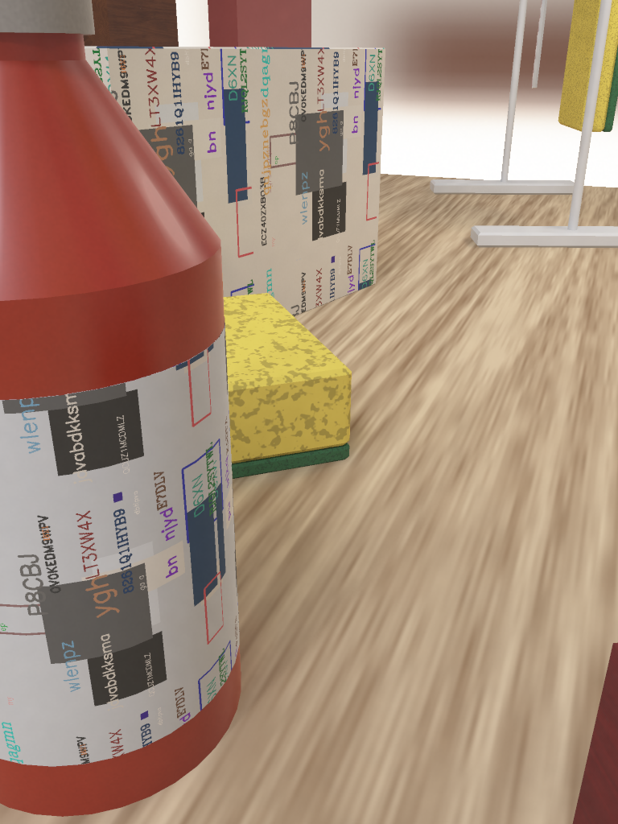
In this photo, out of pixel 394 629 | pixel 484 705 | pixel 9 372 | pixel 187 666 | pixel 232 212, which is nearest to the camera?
pixel 9 372

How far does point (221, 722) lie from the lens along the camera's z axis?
177mm

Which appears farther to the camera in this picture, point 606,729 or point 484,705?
point 484,705

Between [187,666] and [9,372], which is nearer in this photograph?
[9,372]

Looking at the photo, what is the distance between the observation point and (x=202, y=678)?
0.539 feet

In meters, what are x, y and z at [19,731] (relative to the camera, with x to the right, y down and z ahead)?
(-0.057, 0.063, 0.150)

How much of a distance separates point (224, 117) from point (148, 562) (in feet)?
0.939

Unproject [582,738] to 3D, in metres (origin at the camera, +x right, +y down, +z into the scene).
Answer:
(0.064, 0.076, 0.179)

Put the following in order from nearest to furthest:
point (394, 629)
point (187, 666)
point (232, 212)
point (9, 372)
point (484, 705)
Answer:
point (9, 372)
point (187, 666)
point (484, 705)
point (394, 629)
point (232, 212)

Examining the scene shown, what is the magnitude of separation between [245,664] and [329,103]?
0.336 meters

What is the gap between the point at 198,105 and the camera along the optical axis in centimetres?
35.6

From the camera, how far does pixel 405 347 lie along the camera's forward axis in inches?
16.29

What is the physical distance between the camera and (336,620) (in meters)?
0.216

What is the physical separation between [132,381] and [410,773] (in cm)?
10.9

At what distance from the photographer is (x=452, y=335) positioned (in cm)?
43.0

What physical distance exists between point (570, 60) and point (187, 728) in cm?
63.2

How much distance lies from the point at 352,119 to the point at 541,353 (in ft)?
0.588

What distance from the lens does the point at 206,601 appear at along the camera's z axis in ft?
0.520

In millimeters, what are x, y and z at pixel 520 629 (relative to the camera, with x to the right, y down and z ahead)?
(59, 60, 213)

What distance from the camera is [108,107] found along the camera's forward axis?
0.130 meters

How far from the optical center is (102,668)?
14.6 cm
